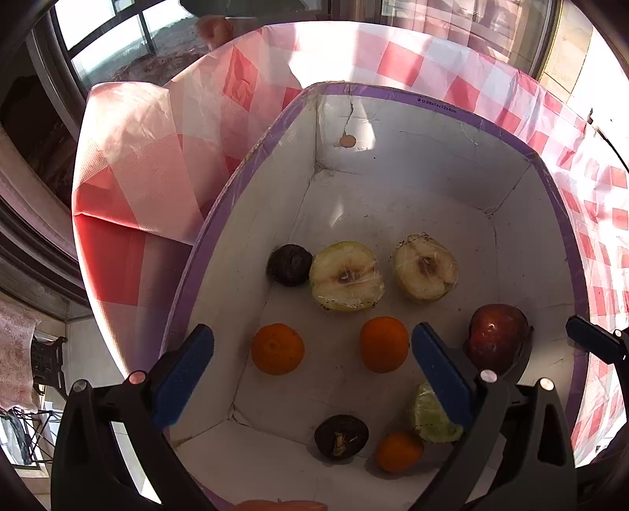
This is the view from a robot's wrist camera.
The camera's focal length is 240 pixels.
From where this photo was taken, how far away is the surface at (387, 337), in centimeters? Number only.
16.4
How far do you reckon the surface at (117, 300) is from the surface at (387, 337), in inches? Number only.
6.6
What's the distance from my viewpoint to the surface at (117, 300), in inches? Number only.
3.3
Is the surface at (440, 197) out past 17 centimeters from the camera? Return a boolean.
True
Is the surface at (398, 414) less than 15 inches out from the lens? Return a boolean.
True
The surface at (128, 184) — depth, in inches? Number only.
3.2
